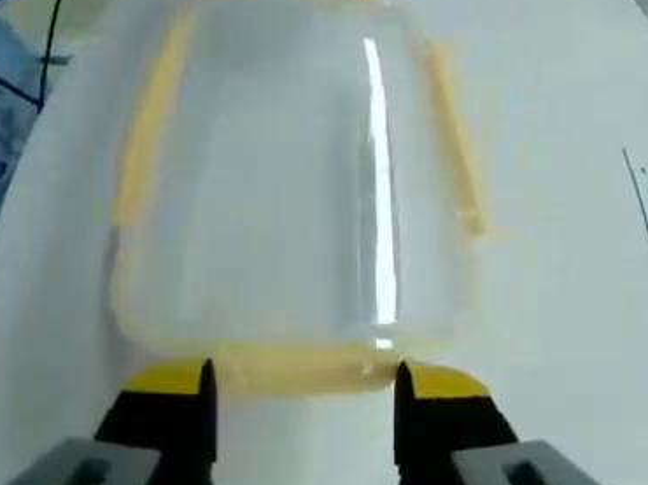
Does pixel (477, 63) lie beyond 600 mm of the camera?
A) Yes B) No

B)

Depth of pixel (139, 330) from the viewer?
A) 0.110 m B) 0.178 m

B)

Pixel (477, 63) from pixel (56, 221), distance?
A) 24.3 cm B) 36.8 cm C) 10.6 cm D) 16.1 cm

B)

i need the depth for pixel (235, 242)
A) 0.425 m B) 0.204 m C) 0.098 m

B)

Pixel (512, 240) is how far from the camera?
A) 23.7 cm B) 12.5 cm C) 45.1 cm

A)

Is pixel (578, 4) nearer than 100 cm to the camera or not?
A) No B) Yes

B)

